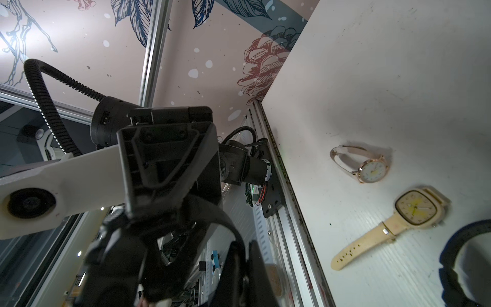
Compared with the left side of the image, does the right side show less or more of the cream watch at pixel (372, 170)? More.
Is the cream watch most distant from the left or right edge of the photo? Left.
